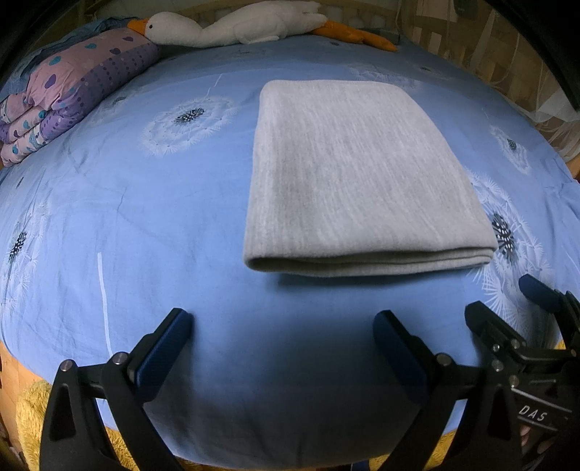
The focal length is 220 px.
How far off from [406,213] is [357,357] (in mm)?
76

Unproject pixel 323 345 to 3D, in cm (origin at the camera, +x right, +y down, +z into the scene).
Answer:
(2.0, 4.7, 9.8)

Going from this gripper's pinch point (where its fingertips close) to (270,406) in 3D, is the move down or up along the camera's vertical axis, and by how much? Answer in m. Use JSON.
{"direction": "down", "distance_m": 0.038}

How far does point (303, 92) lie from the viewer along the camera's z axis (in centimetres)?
15.7

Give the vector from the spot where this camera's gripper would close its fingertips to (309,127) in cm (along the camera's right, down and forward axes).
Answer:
(1.9, -11.4, 0.0)

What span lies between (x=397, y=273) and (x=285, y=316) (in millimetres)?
59

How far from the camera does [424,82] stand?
309mm

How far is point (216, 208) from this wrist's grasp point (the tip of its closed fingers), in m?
0.08

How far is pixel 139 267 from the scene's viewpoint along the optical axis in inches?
4.87

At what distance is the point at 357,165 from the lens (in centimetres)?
11.7

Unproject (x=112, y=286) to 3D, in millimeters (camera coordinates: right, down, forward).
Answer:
(-113, 26, 116)

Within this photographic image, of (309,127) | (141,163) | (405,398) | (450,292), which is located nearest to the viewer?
(405,398)

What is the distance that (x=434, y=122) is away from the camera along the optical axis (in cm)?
22.2

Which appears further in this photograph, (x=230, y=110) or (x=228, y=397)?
(x=230, y=110)

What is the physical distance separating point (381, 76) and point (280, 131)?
1.210ft

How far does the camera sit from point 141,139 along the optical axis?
21.2cm

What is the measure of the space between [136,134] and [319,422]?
0.34 meters

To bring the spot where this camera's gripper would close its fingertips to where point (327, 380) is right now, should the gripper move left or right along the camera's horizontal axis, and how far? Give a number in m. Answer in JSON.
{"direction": "right", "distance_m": 0.022}

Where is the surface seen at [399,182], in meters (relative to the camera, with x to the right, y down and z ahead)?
(0.068, -0.038, 0.111)

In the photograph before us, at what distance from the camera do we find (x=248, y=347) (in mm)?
99

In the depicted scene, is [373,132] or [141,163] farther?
[141,163]

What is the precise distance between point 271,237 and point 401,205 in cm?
7.1

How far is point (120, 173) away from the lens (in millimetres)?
182

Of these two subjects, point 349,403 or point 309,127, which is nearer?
point 349,403

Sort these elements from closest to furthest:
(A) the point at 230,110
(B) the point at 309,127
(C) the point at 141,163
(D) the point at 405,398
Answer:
(D) the point at 405,398
(B) the point at 309,127
(C) the point at 141,163
(A) the point at 230,110

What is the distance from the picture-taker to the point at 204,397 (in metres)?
0.09

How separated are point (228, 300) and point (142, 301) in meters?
0.06
